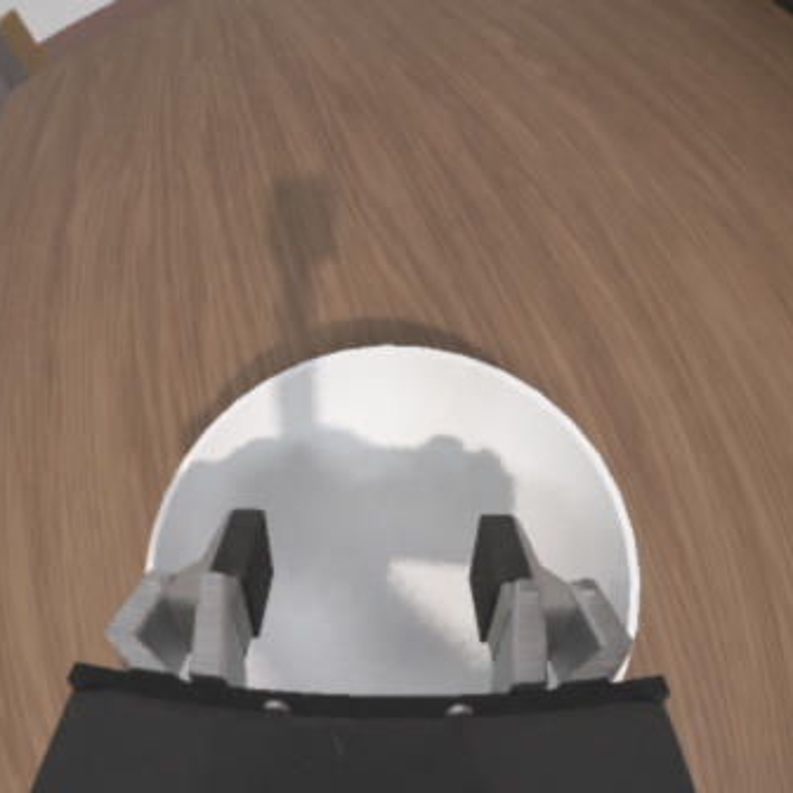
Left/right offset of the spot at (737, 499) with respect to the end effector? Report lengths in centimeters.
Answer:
Approximately 16.8 cm to the right.
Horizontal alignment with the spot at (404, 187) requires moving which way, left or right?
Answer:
That's right.
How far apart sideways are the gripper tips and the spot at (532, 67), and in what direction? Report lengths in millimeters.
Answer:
120 mm to the right, more or less.
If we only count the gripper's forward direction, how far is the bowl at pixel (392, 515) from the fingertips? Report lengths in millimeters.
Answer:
It's 52 mm.
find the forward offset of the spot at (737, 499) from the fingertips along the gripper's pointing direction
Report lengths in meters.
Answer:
Approximately 0.043 m.
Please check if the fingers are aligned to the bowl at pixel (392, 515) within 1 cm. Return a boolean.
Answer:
False
